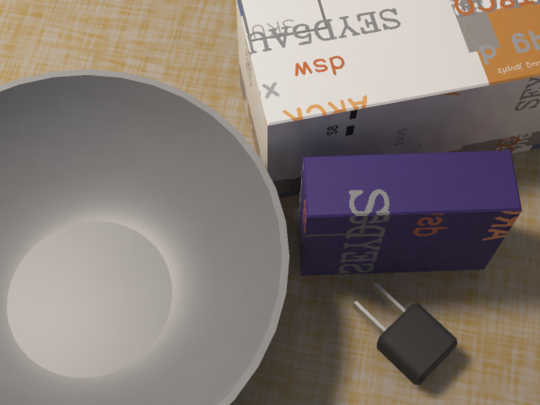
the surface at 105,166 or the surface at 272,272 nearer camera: the surface at 272,272
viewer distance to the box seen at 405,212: 13.2 inches
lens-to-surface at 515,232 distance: 15.9 inches
